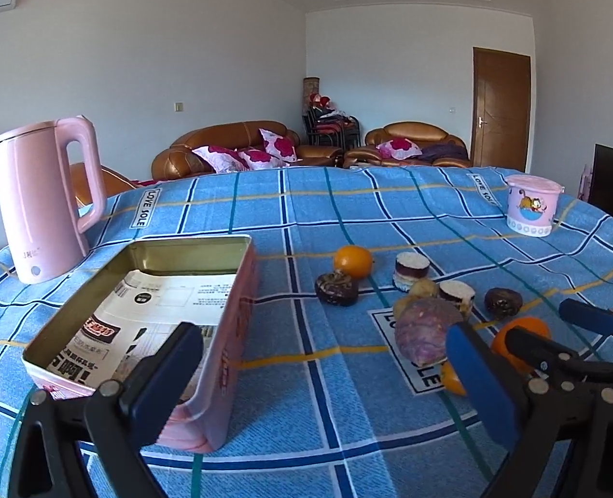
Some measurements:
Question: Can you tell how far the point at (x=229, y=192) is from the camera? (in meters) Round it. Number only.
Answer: 0.47

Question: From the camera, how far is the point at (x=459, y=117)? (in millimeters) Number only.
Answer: 3448

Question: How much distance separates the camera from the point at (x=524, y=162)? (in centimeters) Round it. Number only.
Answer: 326

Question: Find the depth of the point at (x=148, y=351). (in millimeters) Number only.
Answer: 203

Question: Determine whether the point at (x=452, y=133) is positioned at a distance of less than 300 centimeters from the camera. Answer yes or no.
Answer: no

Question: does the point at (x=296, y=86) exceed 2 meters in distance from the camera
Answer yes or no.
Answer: yes

